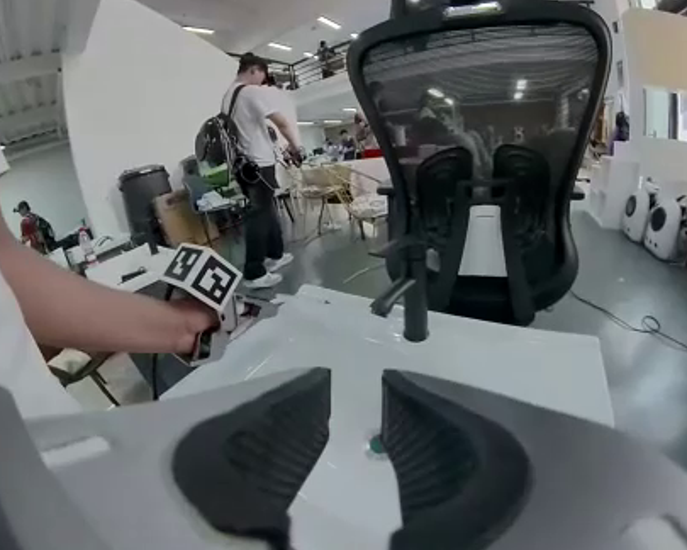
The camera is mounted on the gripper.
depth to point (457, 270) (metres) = 0.525
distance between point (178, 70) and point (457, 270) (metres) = 4.259
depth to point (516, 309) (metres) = 0.493
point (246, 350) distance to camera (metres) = 0.463
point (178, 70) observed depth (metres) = 2.544
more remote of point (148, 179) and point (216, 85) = point (216, 85)
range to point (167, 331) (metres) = 0.301
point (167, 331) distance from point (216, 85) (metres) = 4.476
